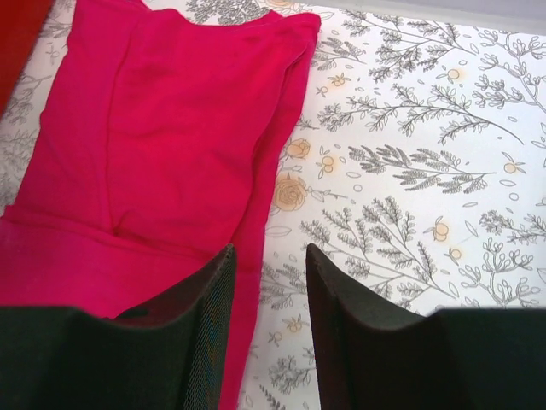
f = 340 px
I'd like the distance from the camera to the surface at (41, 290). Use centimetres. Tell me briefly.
25.6 cm.
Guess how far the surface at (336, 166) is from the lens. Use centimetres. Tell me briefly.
That's 26.8 cm.
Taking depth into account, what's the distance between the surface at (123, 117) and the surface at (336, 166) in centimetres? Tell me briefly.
About 18.4 cm, straight-line.
